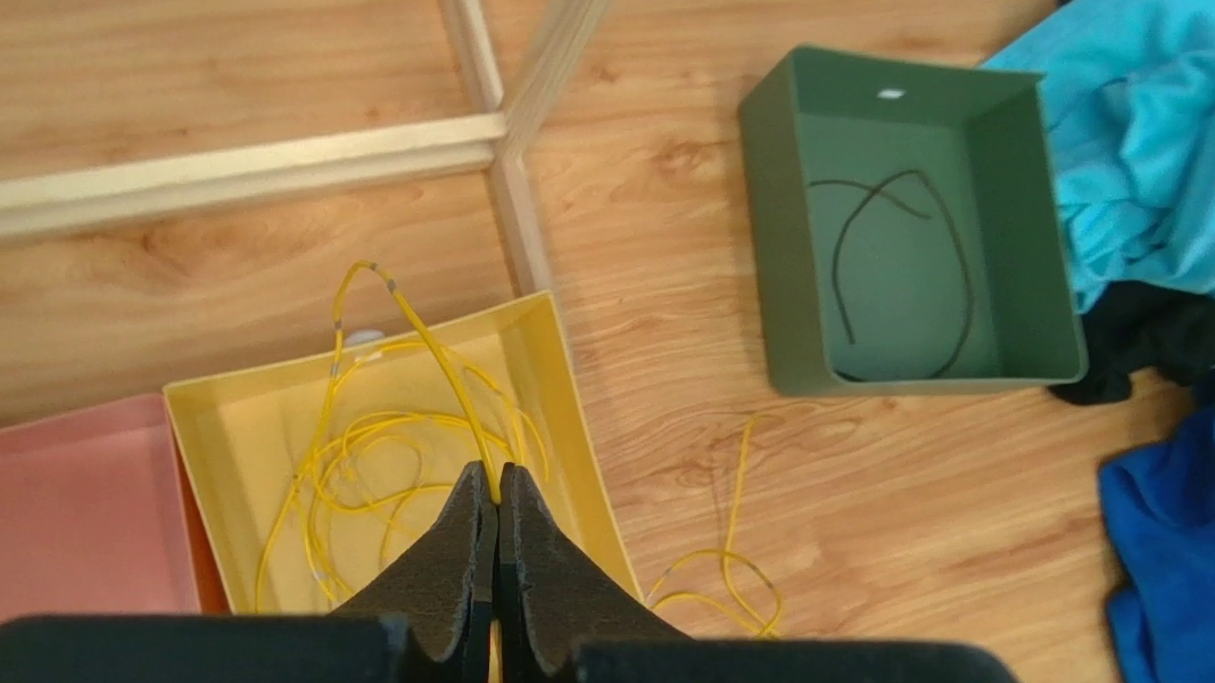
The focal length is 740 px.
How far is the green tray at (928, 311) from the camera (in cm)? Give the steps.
Real span ≈ 19.7 cm
Edges: (753, 235), (1054, 200)
Span in the image = sqrt((1054 - 753)^2 + (235 - 200)^2) = 303 px
Depth = focal length * real span / span in the image = 740 * 19.7 / 303 = 48.1 cm
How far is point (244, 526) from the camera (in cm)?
37.0
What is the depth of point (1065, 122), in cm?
49.0
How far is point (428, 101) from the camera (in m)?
0.431
